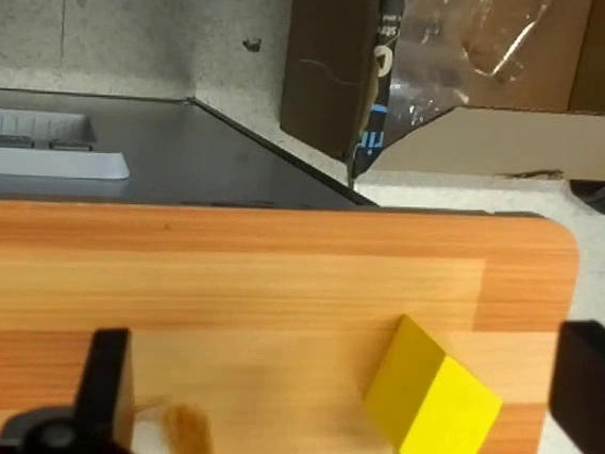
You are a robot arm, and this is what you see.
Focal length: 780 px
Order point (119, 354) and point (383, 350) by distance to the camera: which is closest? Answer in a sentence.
Point (119, 354) is the nearer one.
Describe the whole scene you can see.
You are looking down at a wooden board with stripes of lighter and darker wood, and a yellow block sits on its right side. Near the bottom left there is a blurry brown and white object, partly out of view, and dark gripper parts show at both sides. Beyond the board are a dark flat surface with a pale grey plastic item on it, and an open cardboard box holding clear plastic on a pale floor.
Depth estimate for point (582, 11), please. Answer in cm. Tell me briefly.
About 91.0 cm.
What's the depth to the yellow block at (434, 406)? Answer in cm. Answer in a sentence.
Its depth is about 25.4 cm.
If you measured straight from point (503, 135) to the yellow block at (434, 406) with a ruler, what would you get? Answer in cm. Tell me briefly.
Just about 36.5 cm.
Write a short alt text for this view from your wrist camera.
A bright yellow block rests on a striped wooden board, with an open box on the floor behind it.
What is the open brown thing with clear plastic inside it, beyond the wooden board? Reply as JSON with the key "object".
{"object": "cardboard box"}
